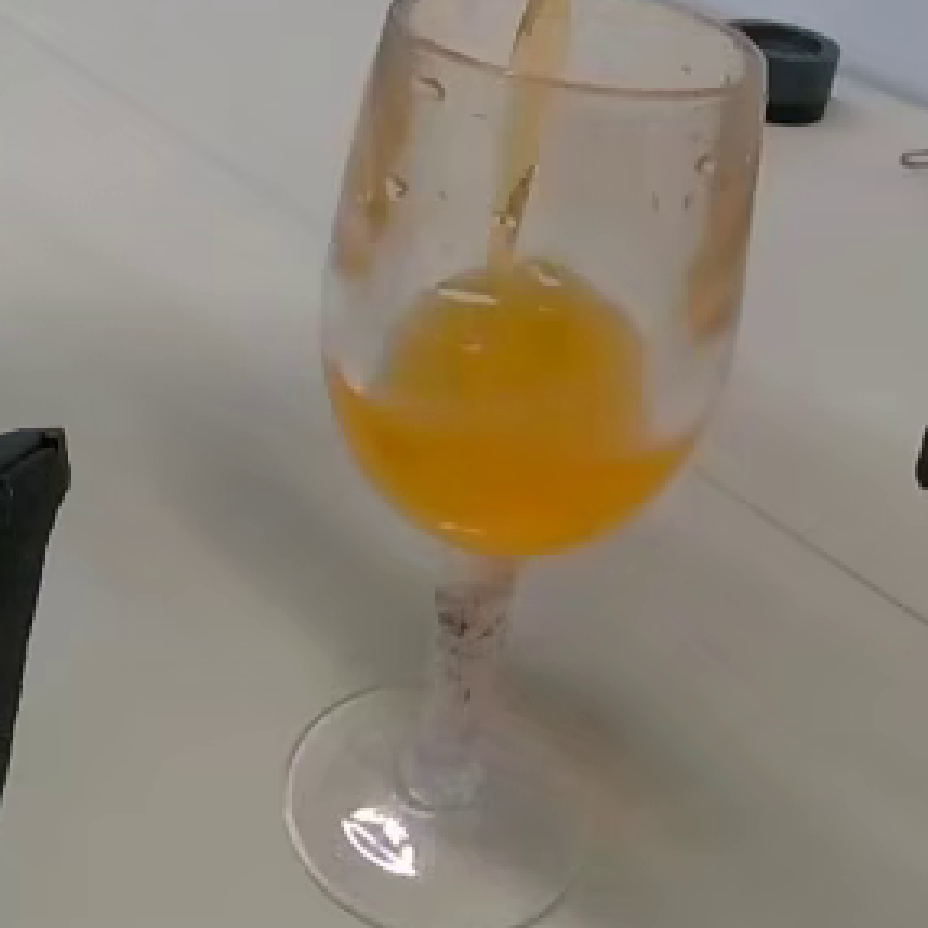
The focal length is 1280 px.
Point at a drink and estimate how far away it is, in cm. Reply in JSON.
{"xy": [501, 429], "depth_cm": 20.0}
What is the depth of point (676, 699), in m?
0.308
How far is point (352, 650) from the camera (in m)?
0.313
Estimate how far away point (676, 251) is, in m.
0.195
